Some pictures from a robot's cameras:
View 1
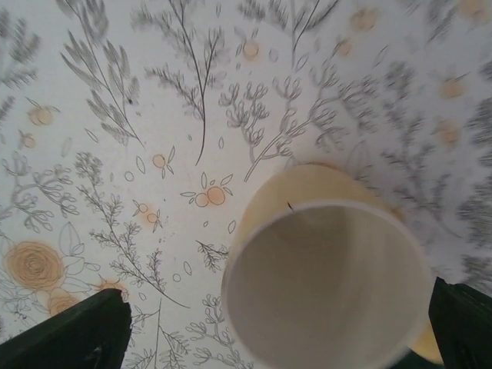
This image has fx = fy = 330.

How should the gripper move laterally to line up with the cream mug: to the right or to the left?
right

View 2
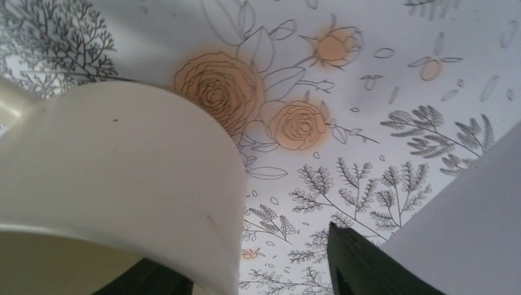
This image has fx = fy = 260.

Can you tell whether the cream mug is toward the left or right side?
left

